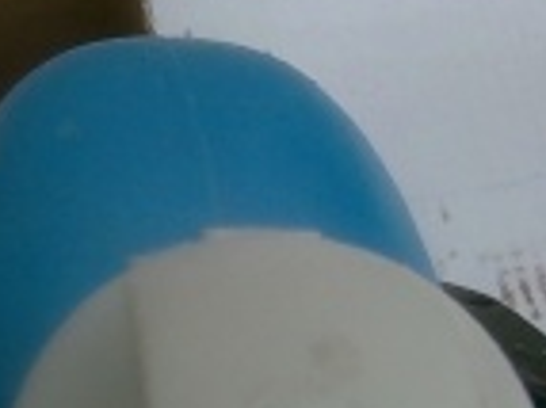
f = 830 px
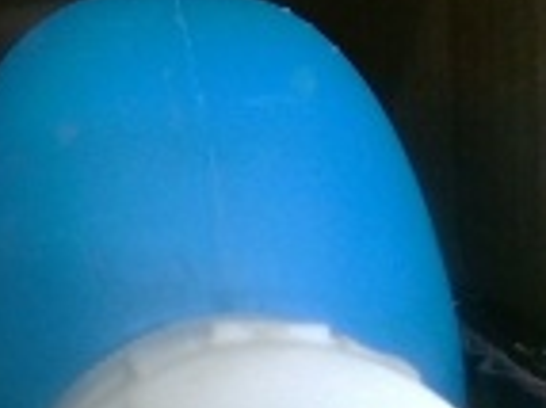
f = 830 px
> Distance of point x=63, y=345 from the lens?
about 66 mm
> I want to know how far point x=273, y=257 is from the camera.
about 71 mm
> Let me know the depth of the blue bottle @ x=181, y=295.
about 67 mm
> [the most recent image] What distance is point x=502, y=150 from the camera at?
about 97 mm
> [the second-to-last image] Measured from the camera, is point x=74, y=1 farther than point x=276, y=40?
no
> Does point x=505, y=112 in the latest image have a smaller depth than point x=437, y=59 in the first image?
yes
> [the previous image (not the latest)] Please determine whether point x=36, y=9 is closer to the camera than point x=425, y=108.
yes
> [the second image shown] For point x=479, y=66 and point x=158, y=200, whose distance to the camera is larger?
point x=479, y=66
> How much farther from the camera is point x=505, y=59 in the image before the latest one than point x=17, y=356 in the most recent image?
459 mm
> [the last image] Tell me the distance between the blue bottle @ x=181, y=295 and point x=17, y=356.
about 15 mm
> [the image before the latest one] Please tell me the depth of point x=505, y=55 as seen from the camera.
about 528 mm
